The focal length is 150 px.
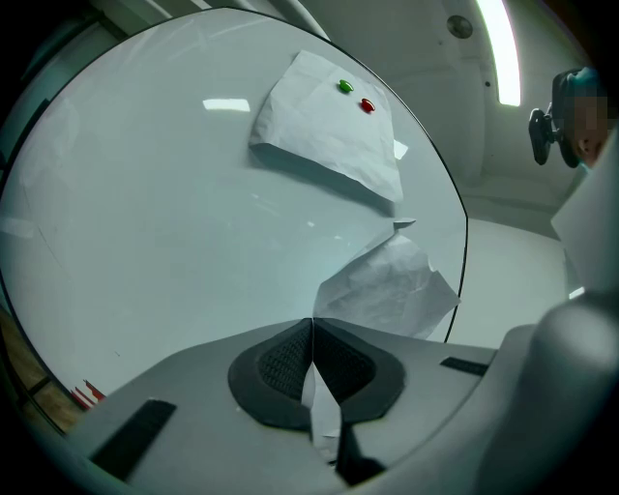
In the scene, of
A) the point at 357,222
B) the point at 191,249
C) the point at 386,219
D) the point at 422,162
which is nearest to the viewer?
the point at 191,249

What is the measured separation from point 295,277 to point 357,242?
0.261 feet

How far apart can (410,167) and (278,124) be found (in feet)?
0.809

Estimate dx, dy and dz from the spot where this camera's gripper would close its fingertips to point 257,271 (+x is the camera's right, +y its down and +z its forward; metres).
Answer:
(-0.051, -0.034, 0.003)

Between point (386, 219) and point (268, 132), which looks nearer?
point (268, 132)

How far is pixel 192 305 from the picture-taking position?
0.090 meters

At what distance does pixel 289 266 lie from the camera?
12.5cm

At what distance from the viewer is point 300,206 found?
131 mm

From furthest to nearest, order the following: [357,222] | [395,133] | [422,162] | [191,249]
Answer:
[422,162]
[395,133]
[357,222]
[191,249]

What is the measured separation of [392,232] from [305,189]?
0.434 ft

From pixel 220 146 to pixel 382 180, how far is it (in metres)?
0.188

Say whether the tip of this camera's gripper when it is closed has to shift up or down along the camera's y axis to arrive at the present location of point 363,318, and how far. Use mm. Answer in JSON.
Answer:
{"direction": "down", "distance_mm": 27}

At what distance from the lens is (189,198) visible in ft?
0.302

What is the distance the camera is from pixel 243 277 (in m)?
0.108

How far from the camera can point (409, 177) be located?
0.217m

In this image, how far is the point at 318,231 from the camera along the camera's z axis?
138mm

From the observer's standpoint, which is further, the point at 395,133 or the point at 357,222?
the point at 395,133

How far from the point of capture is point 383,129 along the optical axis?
19.7 centimetres

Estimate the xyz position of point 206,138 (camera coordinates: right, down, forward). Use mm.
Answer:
(-93, -97, 96)

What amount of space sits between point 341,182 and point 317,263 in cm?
9.4

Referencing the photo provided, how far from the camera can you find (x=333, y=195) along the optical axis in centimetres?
14.7

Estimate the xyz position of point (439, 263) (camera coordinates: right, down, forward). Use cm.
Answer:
(28.0, 3.6, 25.6)

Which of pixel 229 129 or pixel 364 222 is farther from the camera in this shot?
pixel 364 222

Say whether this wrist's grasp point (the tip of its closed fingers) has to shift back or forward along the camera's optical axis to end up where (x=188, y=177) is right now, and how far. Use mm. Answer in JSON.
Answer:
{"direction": "back", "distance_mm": 19}

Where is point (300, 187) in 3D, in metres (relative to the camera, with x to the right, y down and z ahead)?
(-0.010, -0.057, 0.132)

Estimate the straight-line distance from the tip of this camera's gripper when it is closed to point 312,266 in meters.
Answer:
0.043

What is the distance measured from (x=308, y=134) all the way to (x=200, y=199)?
0.119 metres
